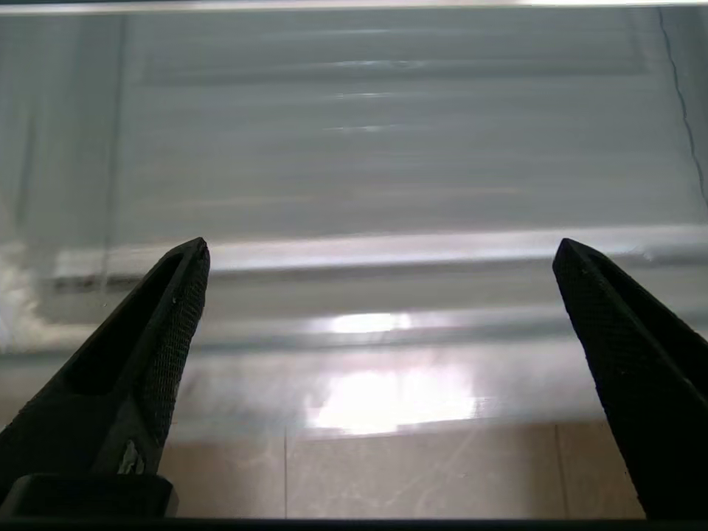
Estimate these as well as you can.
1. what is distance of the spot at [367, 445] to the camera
It's roughly 103.3 centimeters from the lens.
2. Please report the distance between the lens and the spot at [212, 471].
I'd say 101.1 centimeters.
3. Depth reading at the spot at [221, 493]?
Depth: 100.0 centimeters.
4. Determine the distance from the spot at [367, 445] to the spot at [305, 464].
My estimate is 13.8 centimeters.
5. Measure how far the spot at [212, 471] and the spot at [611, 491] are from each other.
Looks like 84.5 centimeters.
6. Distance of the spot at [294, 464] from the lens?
I'd estimate 101.8 centimeters.
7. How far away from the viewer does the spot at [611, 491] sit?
Somewhere near 102.1 centimeters.
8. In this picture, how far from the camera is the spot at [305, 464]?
Its depth is about 102.0 centimeters.
